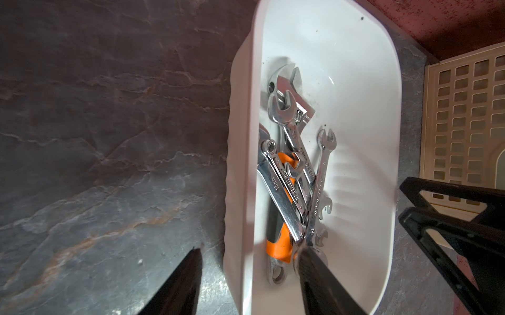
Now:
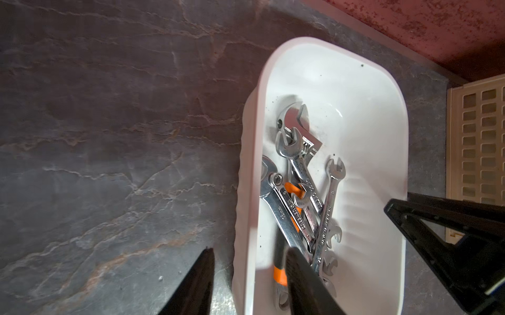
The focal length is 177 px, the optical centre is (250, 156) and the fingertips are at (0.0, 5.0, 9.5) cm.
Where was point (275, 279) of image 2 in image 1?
[268, 253]
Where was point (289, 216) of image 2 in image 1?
[283, 187]
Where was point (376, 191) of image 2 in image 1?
[366, 162]
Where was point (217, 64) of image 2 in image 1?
[199, 11]
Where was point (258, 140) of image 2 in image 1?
[254, 99]
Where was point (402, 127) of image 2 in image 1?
[396, 94]
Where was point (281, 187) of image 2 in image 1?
[274, 155]
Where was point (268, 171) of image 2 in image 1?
[260, 139]
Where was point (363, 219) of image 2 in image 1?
[353, 189]
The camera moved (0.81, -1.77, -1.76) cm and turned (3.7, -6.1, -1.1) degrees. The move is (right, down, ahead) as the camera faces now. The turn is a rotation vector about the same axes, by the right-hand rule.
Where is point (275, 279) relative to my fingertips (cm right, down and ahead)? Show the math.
In image 1: (268, 253)
Lens distortion: small
Corrected for the turn = (268, 253) rotated by (-3.7, 6.1, 1.1) degrees = (286, 271)
Shift in x = 286 − 275 = 11 px
Pixels from centre = 286 − 250 = 36 px
Depth = (focal length × move right − pixels from centre × move ahead) ÷ shift = (177 × 0.81 − 36 × (-1.76)) ÷ 11 = (143.37 − (-63.36)) ÷ 11 = 206.73 ÷ 11 = 18.8 cm
Right of the camera ≈ 2.7 cm
Down from the camera ≈ 12.3 cm
From the fingertips = (right, down, depth) − fingertips = (2.7, 12.3, 18.8) − (0.0, 5.0, 9.5) = (2.7, 7.3, 9.3) cm
If I closed now, would that point be between the fingertips? no
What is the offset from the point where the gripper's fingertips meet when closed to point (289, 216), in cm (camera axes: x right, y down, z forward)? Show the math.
In image 1: (283, 187)
Lens distortion: small, but non-square pixels can throw off triangulation
Depth ≈ 17.9 cm
Right of the camera ≈ 4.0 cm
Down from the camera ≈ 5.7 cm
From the fingertips = (right, down, depth) − fingertips = (4.0, 5.7, 17.9) − (0.0, 5.0, 9.5) = (4.0, 0.7, 8.4) cm
If I closed now, would that point be between the fingertips? no
